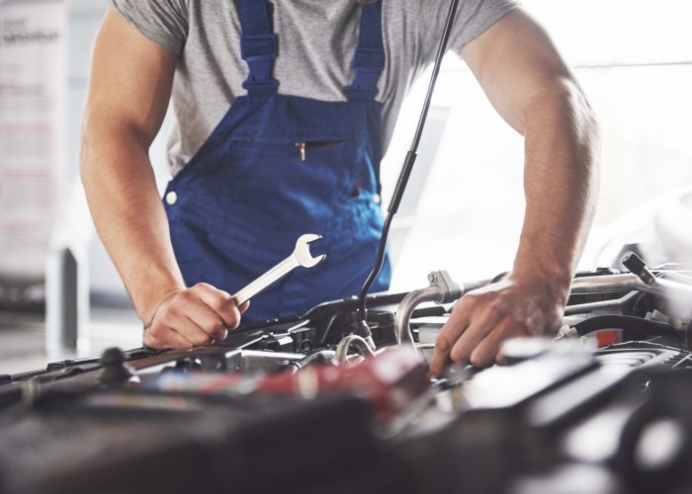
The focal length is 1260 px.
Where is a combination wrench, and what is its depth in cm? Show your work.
Location: (283, 268)
Opposite edges: (235, 301), (321, 237)
Size in the image = sqrt((321 - 235)^2 + (301 - 237)^2) = 107 px
Physical size ≈ 12.5 cm
Distance = focal length * physical size / size in the image = 1260 * 12.5 / 107 = 147.2 cm
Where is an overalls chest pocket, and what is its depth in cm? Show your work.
Location: (291, 168)
Opposite edges: (228, 171), (355, 164)
Size in the image = sqrt((355 - 228)^2 + (171 - 164)^2) = 127 px
Physical size ≈ 18.6 cm
Distance = focal length * physical size / size in the image = 1260 * 18.6 / 127 = 184.5 cm
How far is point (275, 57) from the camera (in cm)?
183.1
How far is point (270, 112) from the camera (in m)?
1.830
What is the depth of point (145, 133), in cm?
181.1
